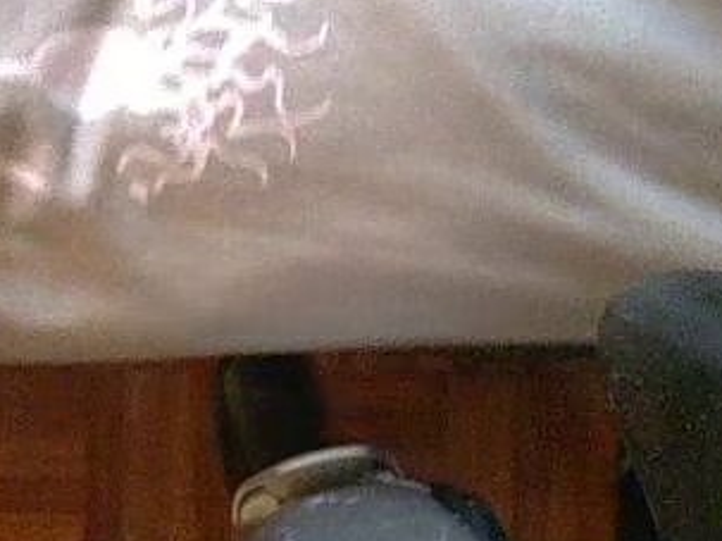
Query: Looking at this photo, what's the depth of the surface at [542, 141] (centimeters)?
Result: 22.9 cm
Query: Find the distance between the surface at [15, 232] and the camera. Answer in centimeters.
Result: 22.1 cm
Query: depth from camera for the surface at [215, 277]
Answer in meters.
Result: 0.235 m
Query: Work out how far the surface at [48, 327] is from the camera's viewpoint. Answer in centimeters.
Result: 23.9 cm
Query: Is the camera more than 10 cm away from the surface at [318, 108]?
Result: yes
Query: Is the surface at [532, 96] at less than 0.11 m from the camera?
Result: no
